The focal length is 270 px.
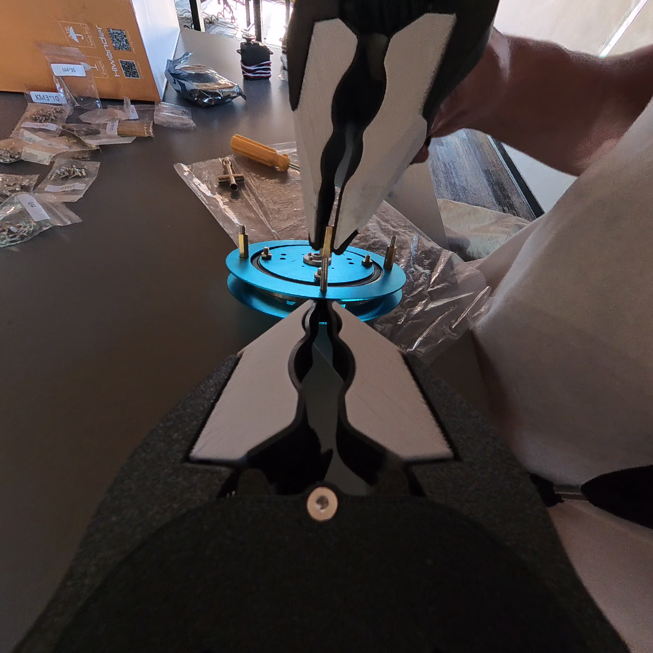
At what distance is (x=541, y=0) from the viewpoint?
7.239 ft

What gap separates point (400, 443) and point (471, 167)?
2.58 m

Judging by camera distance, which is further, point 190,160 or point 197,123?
point 197,123

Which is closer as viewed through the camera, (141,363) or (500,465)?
(500,465)

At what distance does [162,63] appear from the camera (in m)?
0.38

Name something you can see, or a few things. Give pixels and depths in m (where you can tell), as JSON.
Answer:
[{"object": "counter", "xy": [123, 282], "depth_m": 0.203}, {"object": "brass standoff", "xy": [328, 240], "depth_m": 0.134}, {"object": "yellow-handled screwdriver", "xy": [260, 152], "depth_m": 0.304}, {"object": "cross wrench", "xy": [229, 177], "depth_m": 0.280}, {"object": "clear plastic bag", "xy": [424, 293]}, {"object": "blue disc", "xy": [282, 279], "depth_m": 0.160}]

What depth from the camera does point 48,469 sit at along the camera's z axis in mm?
138

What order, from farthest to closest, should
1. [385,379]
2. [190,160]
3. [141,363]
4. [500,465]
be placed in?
[190,160]
[141,363]
[385,379]
[500,465]

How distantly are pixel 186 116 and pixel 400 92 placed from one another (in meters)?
0.34

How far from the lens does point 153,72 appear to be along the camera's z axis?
0.33 metres

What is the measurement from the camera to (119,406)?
158 mm

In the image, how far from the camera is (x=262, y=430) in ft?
0.23

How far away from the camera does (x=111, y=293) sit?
0.20 m

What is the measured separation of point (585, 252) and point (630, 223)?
21 millimetres

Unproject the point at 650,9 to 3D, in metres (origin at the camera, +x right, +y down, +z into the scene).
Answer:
(1.755, -1.722, 1.486)

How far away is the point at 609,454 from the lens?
0.455ft

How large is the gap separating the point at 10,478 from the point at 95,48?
424mm

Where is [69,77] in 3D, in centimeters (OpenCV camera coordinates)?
(-28.9, -28.0, 30.8)
